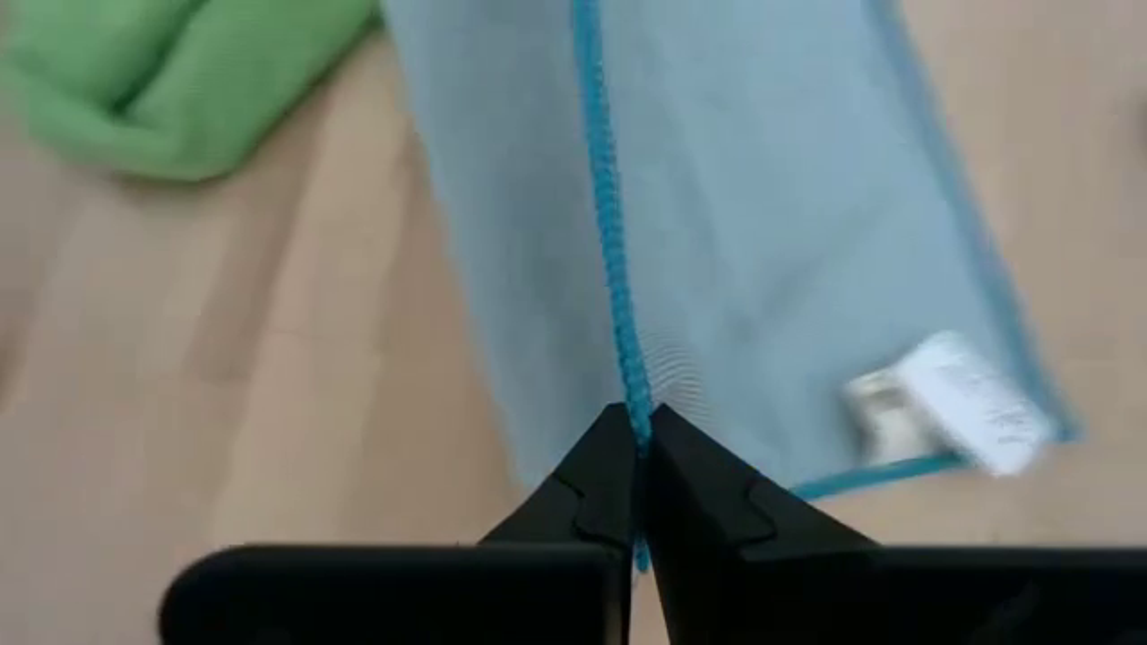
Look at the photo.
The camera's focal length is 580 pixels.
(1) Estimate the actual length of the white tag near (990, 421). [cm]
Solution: 5.7cm
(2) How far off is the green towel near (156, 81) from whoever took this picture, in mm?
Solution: 227mm
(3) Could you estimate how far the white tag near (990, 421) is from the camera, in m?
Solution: 0.215m
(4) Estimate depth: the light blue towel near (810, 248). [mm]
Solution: 232mm
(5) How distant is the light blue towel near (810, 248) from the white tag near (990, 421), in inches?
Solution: 3.6in
